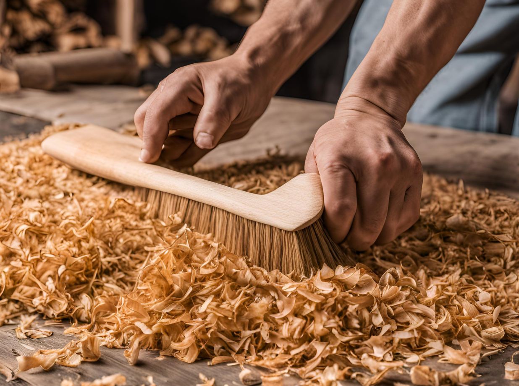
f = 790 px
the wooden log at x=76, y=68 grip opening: 5.7cm
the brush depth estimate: 68.3cm
